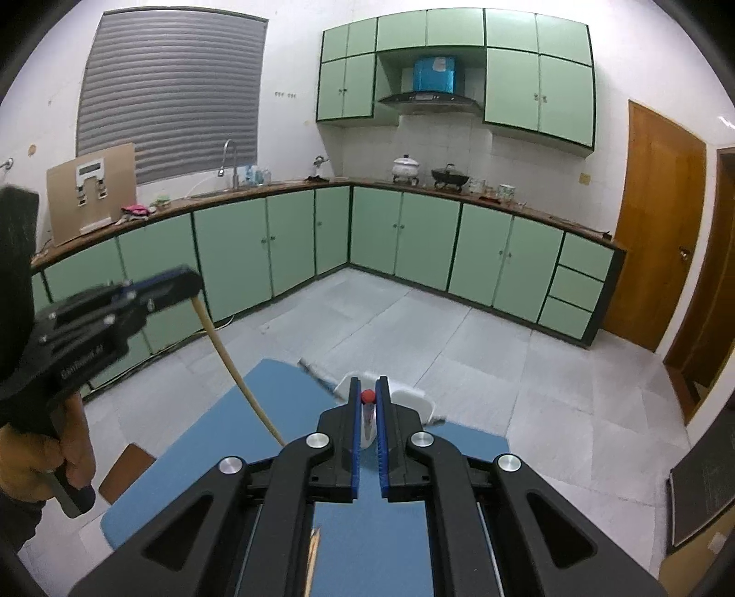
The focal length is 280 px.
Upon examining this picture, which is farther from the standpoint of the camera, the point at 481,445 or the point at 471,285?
the point at 471,285

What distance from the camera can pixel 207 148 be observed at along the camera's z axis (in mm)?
1533

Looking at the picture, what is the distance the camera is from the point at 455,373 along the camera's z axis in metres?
1.405

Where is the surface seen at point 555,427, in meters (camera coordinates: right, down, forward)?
(0.906, 0.555, 1.055)

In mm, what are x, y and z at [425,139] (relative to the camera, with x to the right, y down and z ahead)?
(527, -1572, 2181)

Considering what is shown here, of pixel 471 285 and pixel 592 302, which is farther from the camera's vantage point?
pixel 471 285

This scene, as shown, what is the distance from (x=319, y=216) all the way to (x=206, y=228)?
931 mm

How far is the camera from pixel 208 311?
1502 mm

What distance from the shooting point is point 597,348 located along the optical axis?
1619mm

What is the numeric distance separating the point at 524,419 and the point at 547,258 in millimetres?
1078

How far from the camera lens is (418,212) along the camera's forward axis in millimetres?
1993

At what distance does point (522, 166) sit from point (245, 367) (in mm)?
2449

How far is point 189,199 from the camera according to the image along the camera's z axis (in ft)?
4.495

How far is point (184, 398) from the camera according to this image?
1.089 metres

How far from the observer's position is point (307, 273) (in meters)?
2.133

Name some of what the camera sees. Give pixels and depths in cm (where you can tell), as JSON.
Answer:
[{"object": "brown stool", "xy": [124, 471]}, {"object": "white utensil holder", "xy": [414, 397], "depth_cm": 43.0}, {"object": "pale chopstick", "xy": [234, 373]}, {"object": "grey utensil", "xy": [317, 371]}, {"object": "blue table", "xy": [207, 436], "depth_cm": 44.4}]

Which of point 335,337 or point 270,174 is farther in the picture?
point 270,174

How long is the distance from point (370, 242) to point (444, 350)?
119.0 cm
